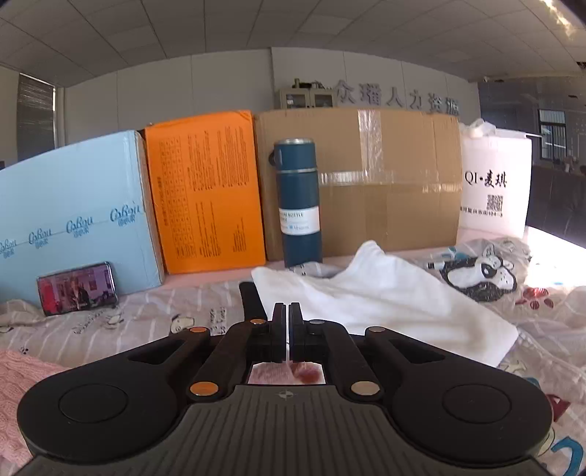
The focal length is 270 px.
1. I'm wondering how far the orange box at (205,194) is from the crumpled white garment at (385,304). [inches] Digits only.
13.5
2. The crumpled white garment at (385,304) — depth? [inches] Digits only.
11.4
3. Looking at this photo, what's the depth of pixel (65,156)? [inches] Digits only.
12.7
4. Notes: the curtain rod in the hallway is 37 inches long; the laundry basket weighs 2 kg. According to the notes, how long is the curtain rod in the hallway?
37 inches
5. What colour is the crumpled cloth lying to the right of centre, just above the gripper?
White
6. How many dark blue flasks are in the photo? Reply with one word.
One
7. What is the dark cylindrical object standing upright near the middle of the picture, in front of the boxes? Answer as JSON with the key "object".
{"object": "flask"}
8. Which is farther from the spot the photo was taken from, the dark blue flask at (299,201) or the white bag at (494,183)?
white bag
